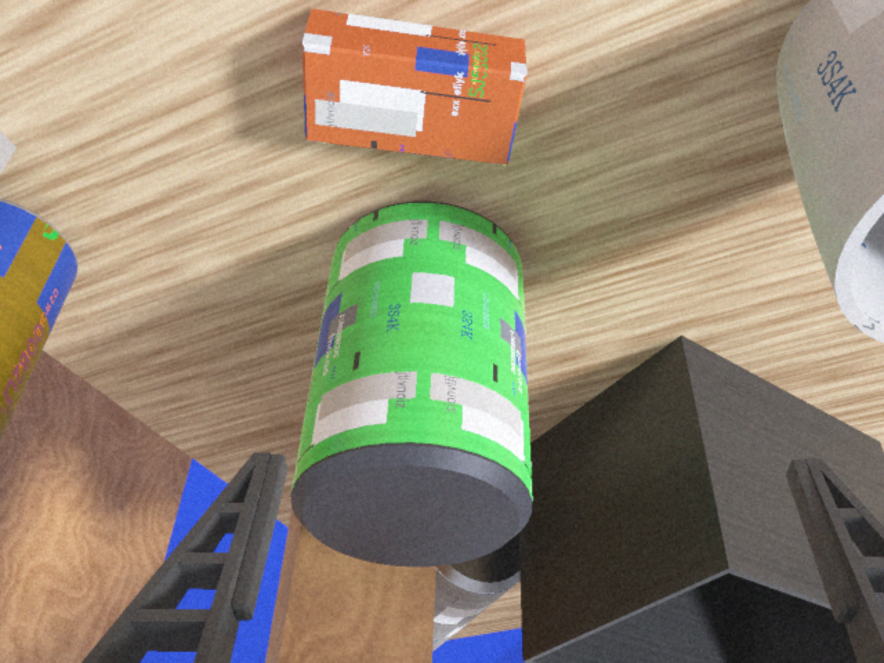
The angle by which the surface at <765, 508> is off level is 90 degrees.
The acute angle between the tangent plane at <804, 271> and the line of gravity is 90 degrees.
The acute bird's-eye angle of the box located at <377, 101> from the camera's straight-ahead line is 86 degrees.
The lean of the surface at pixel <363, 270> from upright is 0 degrees.
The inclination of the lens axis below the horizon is 40 degrees.
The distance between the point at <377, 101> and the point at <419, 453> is 4 in.
